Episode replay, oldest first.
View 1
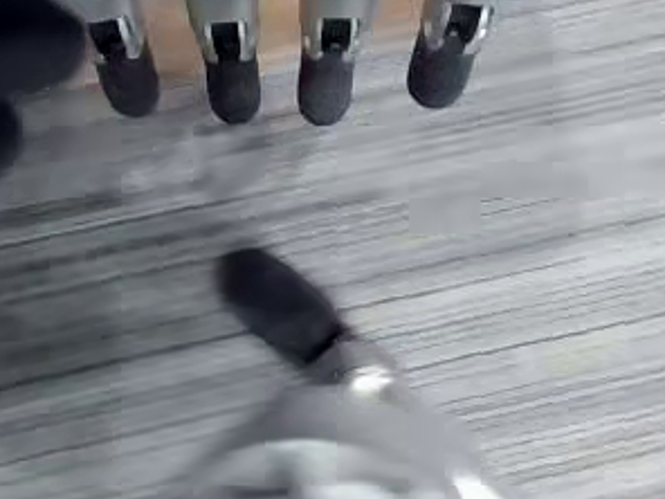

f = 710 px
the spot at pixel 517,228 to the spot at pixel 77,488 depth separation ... 3.5 inches
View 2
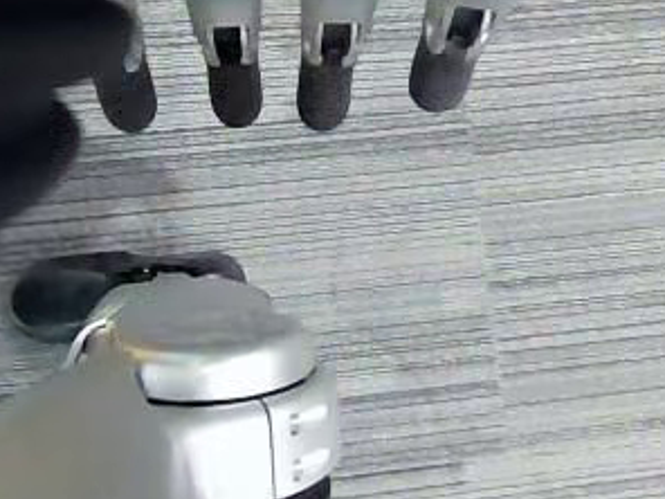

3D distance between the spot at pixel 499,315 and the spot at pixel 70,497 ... 20.1 inches
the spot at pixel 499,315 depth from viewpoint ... 24.8 inches
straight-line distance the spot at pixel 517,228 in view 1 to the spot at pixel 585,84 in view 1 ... 5.6 inches
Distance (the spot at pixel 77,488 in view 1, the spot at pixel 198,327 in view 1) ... 6.6 inches
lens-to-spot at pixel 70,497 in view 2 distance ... 6.4 inches
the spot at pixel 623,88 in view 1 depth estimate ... 26.6 inches
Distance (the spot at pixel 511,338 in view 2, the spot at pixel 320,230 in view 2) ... 7.3 inches
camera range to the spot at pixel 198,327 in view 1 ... 23.3 inches
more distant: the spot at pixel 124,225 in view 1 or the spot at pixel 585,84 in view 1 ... The spot at pixel 585,84 in view 1
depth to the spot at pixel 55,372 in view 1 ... 22.7 inches
